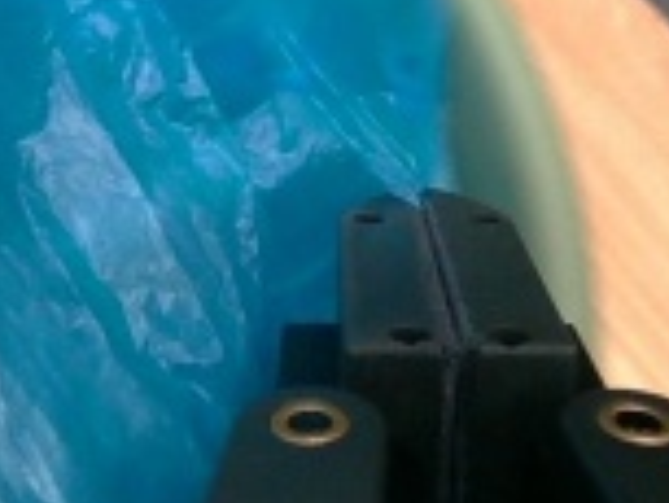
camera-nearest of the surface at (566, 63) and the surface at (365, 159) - The surface at (365, 159)
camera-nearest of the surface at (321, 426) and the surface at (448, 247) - The surface at (321, 426)
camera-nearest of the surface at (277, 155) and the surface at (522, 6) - The surface at (277, 155)
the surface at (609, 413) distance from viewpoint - 74 mm
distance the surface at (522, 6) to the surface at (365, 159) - 297 mm
